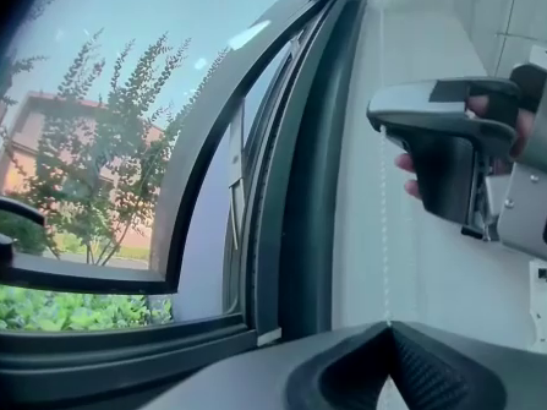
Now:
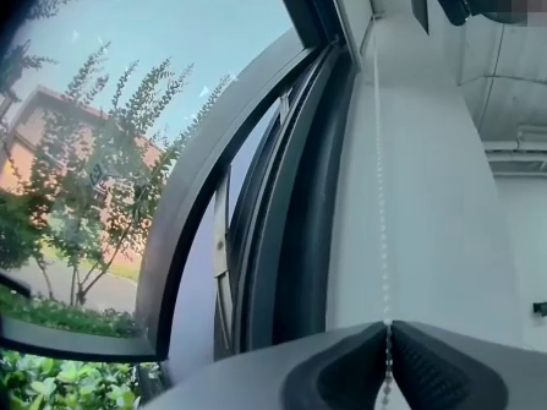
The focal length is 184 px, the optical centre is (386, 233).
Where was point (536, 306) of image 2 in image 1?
[541, 271]
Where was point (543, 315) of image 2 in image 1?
out of view
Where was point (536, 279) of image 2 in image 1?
hidden
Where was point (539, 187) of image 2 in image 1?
out of view
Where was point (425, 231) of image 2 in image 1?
hidden
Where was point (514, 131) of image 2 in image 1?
hidden
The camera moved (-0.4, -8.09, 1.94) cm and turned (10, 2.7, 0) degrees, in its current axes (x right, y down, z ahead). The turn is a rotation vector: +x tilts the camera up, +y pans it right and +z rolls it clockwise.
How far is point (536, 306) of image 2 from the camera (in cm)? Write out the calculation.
Same point in image 1: (541, 271)
Lens distortion: too large to triangulate
Depth by eye ≈ 141.9 cm
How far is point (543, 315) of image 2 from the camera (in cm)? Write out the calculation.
Same point in image 1: out of view, so can't triangulate
Depth by eye ≈ 135.6 cm
